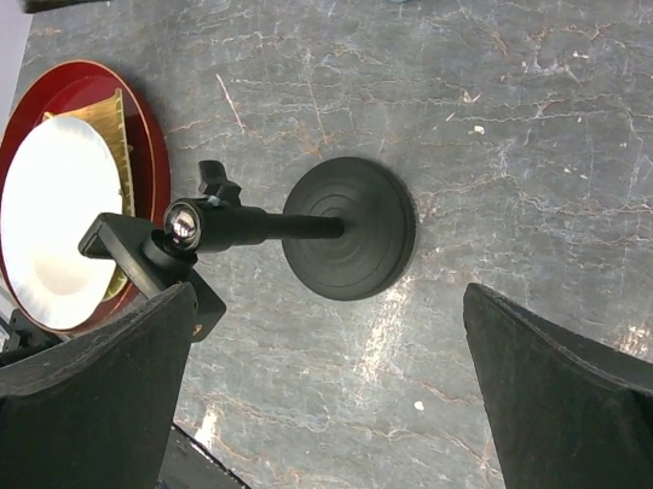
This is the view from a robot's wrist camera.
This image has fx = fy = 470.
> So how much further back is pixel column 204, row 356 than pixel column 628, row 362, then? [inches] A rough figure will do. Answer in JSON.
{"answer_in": 14}
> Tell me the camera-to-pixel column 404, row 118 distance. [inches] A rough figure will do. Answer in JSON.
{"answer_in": 14}
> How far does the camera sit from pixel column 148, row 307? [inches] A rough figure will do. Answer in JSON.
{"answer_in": 5}
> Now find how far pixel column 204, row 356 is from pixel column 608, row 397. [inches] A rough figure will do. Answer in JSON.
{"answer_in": 16}
